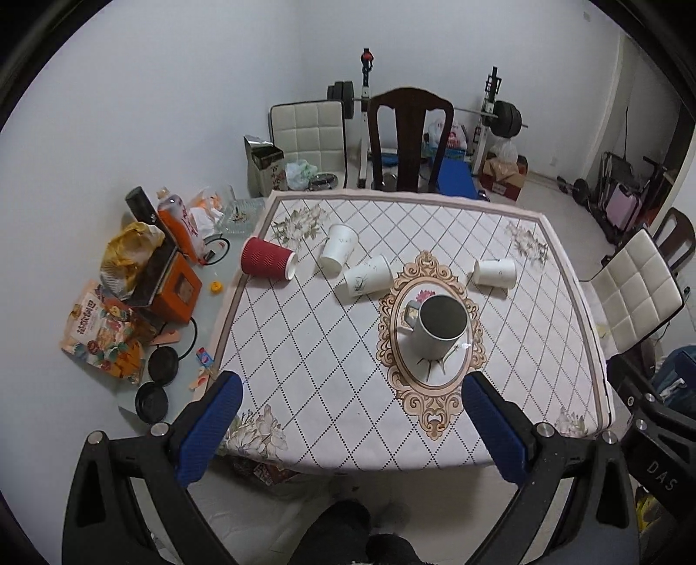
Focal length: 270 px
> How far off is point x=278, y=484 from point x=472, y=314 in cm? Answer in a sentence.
Point x=472, y=314 and point x=278, y=484 are 64.9 centimetres apart.
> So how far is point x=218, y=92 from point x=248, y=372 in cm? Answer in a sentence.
In the real scene, point x=218, y=92 and point x=248, y=372 are separated by 97.4 centimetres, point to point.
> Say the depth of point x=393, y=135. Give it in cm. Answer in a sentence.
Point x=393, y=135 lies at roughly 214.0 centimetres from the camera.
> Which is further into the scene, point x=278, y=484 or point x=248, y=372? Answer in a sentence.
Looking at point x=278, y=484 and point x=248, y=372, the one further back is point x=278, y=484.
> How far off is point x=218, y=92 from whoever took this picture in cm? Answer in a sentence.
Point x=218, y=92 appears at a camera distance of 68.6 centimetres.
